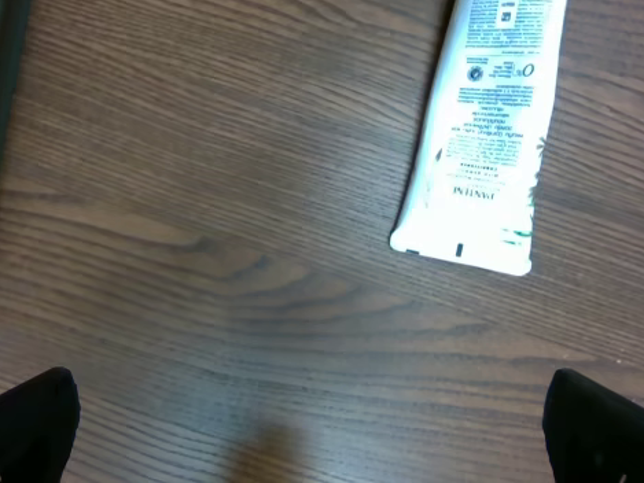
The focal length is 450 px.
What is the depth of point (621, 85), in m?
0.259
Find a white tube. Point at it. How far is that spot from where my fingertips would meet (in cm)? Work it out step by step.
Where the fingertips would meet: pixel (300, 395), depth ≈ 9.5 cm
White tube: pixel (464, 224), depth ≈ 23.9 cm
Ahead = object depth - fingertip depth = 23.9 - 9.5 = 14.4 cm
Right of the fingertips ≈ 8.7 cm
Down from the fingertips ≈ -4.1 cm
Straight-line distance = √(ahead² + right² + down²) = √(14.4² + 8.7² + (-4.1)²) = 17.3 cm
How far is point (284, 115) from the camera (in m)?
0.265
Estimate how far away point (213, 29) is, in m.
0.263
